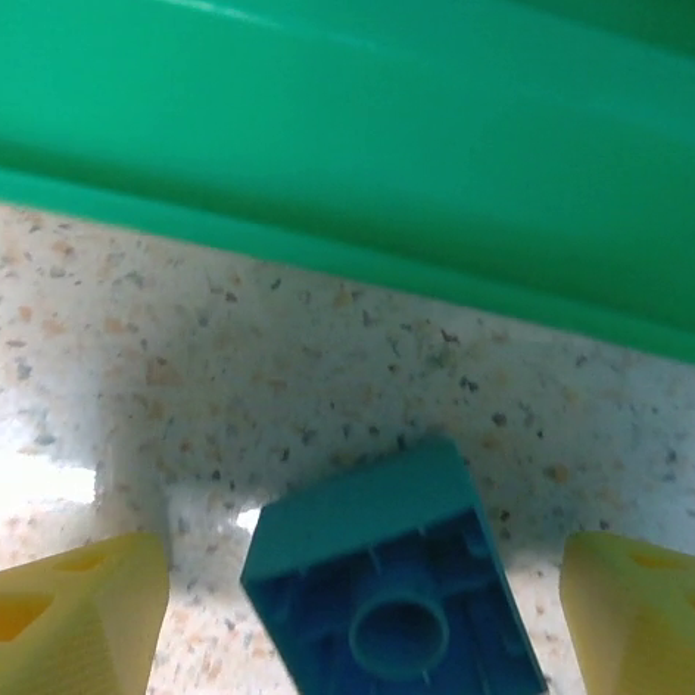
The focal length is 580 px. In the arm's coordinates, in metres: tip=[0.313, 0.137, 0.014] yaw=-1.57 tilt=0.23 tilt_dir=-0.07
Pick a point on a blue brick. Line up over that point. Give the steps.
Blue brick: at (389, 592)
Where the gripper would land: (362, 561)
Error right in the picture: about 0.003 m
Error up in the picture: about 0.008 m, after correcting for the viewing angle (in raw pixels, the point is below the landing spot)
Picture right, in the arm's axes = (cos(yaw), sin(yaw)) = (cos(-1.57), sin(-1.57)) = (0.001, -1.000)
Picture up, in the arm's axes = (-sin(yaw), cos(yaw)) = (1.000, 0.001)
Move = error right * picture right + error up * picture up = 0.003 * (0.001, -1.000) + 0.008 * (1.000, 0.001) = (0.008, -0.003) m
Target = tip + move = (0.313, 0.137) + (0.008, -0.003) = (0.321, 0.134) m
Length of the move = sqrt(0.008^2 + (-0.003)^2) = 0.009 m
Lined up before moving (within 0.02 m)? 0.009 < 0.02, so yes
